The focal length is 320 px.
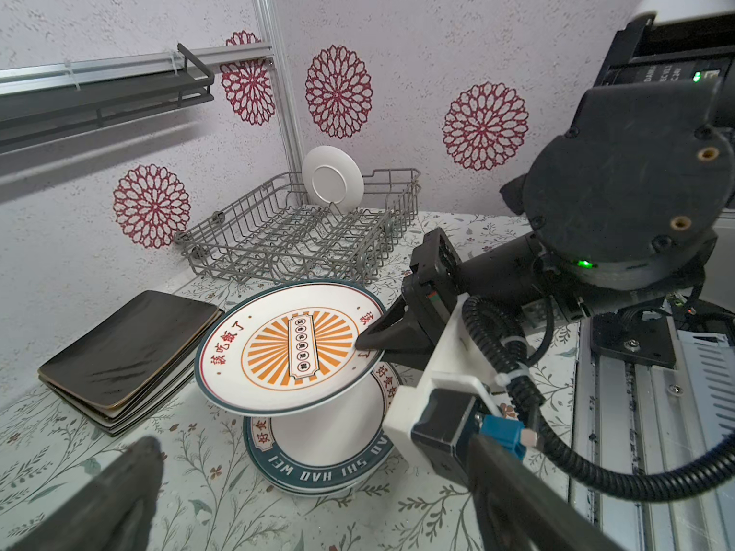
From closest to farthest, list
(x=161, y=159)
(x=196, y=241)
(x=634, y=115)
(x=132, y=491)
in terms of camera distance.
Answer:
(x=132, y=491) → (x=634, y=115) → (x=161, y=159) → (x=196, y=241)

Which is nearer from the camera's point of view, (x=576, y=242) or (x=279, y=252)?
(x=576, y=242)

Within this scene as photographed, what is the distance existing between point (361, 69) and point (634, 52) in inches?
27.85

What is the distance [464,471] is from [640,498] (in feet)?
0.23

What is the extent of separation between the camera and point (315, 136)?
0.94 metres

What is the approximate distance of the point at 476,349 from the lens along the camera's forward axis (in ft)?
0.67

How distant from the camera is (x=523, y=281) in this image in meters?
0.21

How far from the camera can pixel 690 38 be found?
0.20 metres

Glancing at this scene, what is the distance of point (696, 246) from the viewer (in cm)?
13.4

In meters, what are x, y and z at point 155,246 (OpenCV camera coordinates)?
(-0.479, -0.061, 0.661)

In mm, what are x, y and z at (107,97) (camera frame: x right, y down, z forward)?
(-411, -266, 449)

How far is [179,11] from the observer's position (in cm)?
62.8

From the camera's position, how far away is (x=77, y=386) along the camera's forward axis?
38.3cm

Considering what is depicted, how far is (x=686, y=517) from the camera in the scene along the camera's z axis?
29.6 centimetres

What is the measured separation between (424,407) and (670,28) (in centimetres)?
23.5

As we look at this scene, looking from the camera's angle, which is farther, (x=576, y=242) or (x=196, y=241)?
(x=196, y=241)

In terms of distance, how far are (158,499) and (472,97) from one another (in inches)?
33.04

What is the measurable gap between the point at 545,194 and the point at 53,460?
1.902ft

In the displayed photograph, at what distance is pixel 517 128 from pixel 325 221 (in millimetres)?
472

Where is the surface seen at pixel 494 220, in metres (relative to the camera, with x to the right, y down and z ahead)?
(0.267, -0.114, 0.750)

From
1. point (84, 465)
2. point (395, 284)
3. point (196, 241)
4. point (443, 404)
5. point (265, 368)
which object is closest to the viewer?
point (443, 404)

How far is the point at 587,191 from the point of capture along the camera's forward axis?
13.8 cm

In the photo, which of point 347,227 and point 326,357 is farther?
point 347,227
